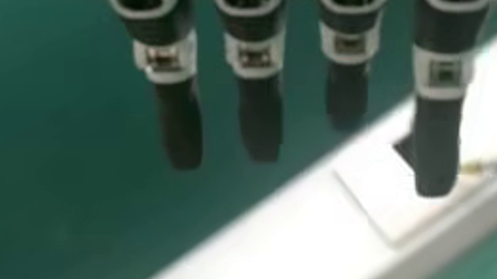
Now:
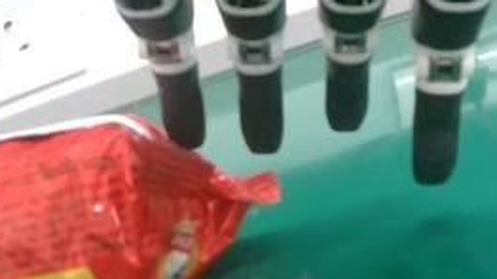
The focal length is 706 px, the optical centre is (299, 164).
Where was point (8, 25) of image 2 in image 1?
out of view
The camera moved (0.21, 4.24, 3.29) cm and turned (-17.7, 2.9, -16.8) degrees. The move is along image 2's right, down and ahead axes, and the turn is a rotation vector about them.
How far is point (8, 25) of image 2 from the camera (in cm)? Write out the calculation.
In image 1: out of view, so can't triangulate
Estimated depth ≈ 45.2 cm
